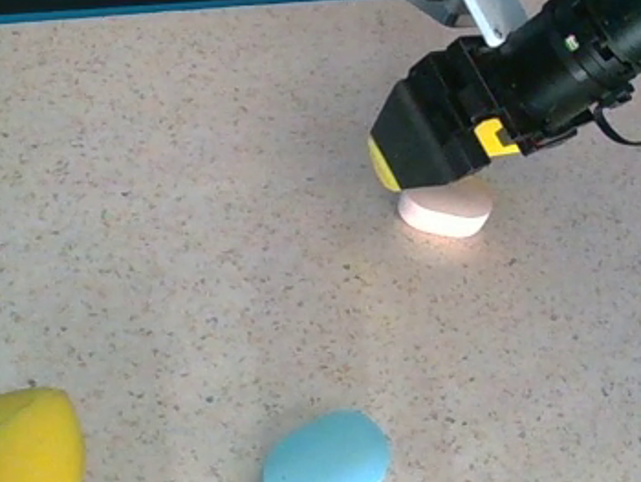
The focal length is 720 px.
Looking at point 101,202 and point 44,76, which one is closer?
point 101,202

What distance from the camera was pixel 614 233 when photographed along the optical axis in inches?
18.88

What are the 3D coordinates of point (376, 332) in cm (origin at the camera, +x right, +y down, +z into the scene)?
(3.2, 5.0, 40.1)

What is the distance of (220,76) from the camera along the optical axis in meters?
0.508

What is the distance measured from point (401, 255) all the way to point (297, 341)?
89mm

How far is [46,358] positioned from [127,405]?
45mm

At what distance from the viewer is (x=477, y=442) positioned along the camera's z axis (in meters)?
0.370

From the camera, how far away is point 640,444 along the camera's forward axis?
0.383 meters

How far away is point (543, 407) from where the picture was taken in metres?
0.388

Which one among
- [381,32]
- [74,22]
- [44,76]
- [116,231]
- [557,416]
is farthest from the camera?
[381,32]

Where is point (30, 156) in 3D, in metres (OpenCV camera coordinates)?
(-0.166, -0.050, 0.436)

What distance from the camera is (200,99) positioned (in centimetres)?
48.9

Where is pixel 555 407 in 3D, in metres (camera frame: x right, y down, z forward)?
(0.130, 0.092, 0.389)

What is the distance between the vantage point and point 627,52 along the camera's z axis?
316 mm

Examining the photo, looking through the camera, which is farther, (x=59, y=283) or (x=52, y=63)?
(x=52, y=63)

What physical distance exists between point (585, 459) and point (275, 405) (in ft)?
0.542

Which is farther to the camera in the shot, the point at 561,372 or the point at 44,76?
the point at 44,76

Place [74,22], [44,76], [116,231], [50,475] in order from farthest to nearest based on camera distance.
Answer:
[74,22] → [44,76] → [116,231] → [50,475]

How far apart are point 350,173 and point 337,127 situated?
44 mm

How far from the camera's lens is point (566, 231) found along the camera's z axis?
1.551 feet

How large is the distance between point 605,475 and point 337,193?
8.89 inches

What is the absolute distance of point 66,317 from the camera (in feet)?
1.242

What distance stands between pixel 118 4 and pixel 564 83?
1.200 feet
